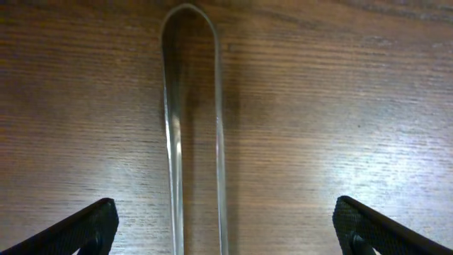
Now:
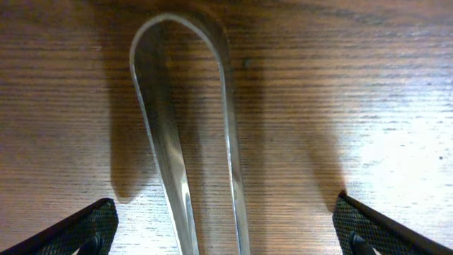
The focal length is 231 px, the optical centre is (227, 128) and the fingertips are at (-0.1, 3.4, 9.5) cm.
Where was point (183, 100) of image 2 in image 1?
[185, 72]
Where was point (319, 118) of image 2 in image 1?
[278, 91]
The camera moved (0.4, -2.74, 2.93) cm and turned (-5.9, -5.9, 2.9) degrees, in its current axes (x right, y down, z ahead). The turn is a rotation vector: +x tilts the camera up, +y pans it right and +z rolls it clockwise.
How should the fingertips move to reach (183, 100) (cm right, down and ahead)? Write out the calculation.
In image 1: (185, 72)
Lens distortion: small
Corrected for the turn = (185, 72) rotated by (5.9, 5.9, -2.9) degrees = (205, 49)
Parallax in y = 49 - 100 = -51 px
Pixels from centre = 49 - 128 = -79 px
Depth = (focal length * move down - pixels from centre * move ahead) / parallax = (231 * (-2.74) - (-79) * 2.93) / (-51) = (-632.94 - (-231.47)) / (-51) = -401.47 / (-51) = 7.9 cm
Right of the camera = (x - centre x) * depth / focal length = (183 - 227) * 7.9 / 231 = -1.5 cm
Down from the camera = (y - centre y) * depth / focal length = (100 - 128) * 7.9 / 231 = -1.0 cm
Offset = (right, down, depth) - fingertips = (-1.5, -1.0, 7.9) - (-0.1, 3.4, 9.5) = (-1.4, -4.4, -1.6) cm
Between the fingers? no
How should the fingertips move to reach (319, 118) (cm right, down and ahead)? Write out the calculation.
In image 1: (278, 91)
Lens distortion: small
Corrected for the turn = (278, 91) rotated by (5.9, 5.9, -2.9) degrees = (302, 61)
Parallax in y = 61 - 118 = -57 px
Pixels from centre = 61 - 128 = -67 px
Depth = (focal length * move down - pixels from centre * move ahead) / parallax = (231 * (-2.74) - (-67) * 2.93) / (-57) = (-632.94 - (-196.31)) / (-57) = -436.63 / (-57) = 7.7 cm
Right of the camera = (x - centre x) * depth / focal length = (319 - 227) * 7.7 / 231 = 3.1 cm
Down from the camera = (y - centre y) * depth / focal length = (118 - 128) * 7.7 / 231 = -0.3 cm
Offset = (right, down, depth) - fingertips = (3.1, -0.3, 7.7) - (-0.1, 3.4, 9.5) = (3.2, -3.7, -1.8) cm
Between the fingers? no
